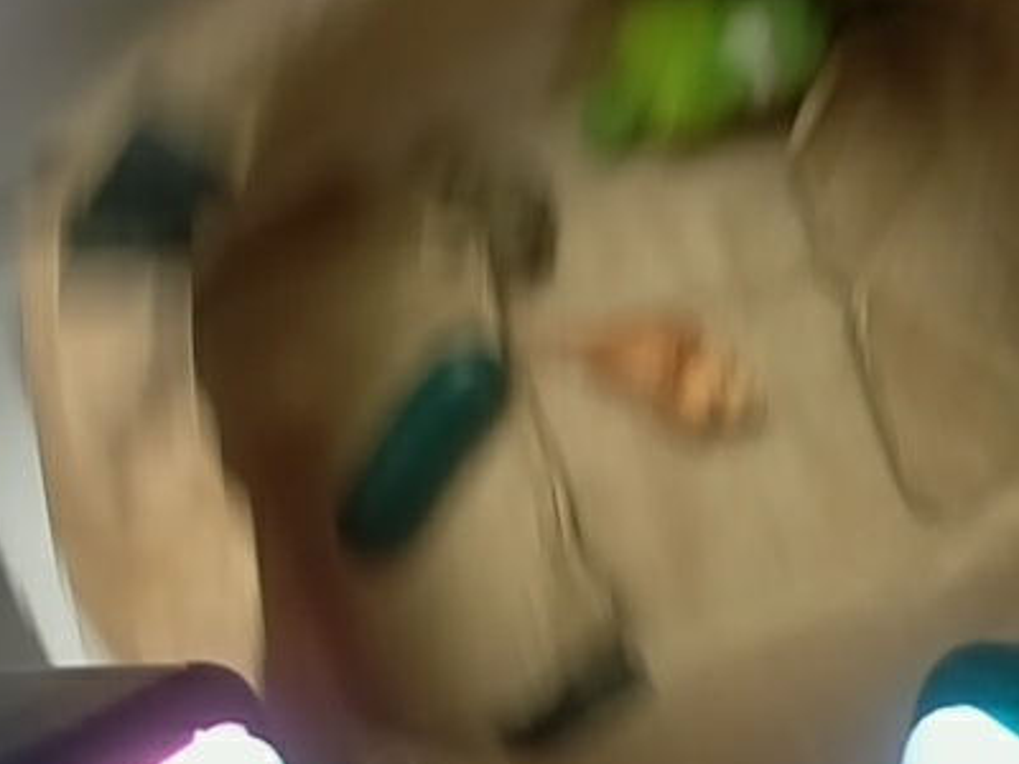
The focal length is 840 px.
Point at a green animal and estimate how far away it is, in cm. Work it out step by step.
Pixel: (691, 52)
Endpoints: (605, 70), (828, 44)
Span in pixels = √((828 - 605)² + (70 - 44)²) = 225 px
Actual span ≈ 6.3 cm
Depth = focal length · actual span / span in pixels = 840 · 6.3 / 225 = 23.5 cm
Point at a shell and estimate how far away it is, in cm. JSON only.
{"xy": [671, 373], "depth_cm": 23.5}
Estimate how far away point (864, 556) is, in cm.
25.4
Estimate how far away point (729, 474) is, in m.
0.257
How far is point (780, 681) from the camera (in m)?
0.247
